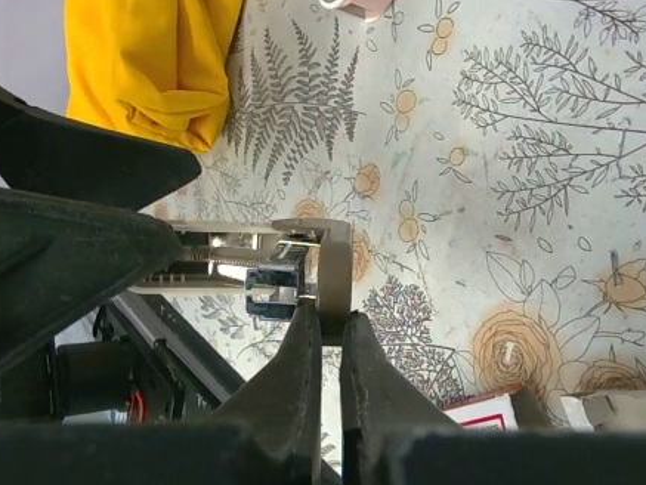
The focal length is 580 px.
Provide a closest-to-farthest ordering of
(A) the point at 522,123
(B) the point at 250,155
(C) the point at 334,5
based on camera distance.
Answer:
(A) the point at 522,123 < (C) the point at 334,5 < (B) the point at 250,155

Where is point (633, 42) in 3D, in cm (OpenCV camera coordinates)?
(10.4, -6.7, 19.1)

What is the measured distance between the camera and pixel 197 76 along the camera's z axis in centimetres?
38.4

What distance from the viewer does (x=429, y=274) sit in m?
0.261

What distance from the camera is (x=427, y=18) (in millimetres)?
265

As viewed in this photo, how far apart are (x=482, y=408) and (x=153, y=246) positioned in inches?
5.25

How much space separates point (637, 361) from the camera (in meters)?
0.188

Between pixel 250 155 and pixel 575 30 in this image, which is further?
pixel 250 155

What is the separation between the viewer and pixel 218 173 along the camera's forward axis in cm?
42.3

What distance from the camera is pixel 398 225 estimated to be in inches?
10.92

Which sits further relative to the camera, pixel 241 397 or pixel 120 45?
pixel 120 45

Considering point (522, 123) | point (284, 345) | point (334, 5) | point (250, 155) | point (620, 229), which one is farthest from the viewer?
point (250, 155)

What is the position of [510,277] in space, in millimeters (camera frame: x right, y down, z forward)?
(74, 14, 227)

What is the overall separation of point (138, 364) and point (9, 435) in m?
0.511

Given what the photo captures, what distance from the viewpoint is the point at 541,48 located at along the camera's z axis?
0.219 m

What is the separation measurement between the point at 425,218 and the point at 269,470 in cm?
22.8

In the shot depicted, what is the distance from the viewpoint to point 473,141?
0.243 metres

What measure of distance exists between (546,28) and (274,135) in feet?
0.614

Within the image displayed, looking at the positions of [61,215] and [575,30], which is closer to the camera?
[61,215]

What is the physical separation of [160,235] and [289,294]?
42mm

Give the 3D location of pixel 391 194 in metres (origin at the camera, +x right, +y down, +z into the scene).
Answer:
(0.033, -0.023, 0.282)

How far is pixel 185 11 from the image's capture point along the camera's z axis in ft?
1.222

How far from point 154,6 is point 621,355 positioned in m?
0.324
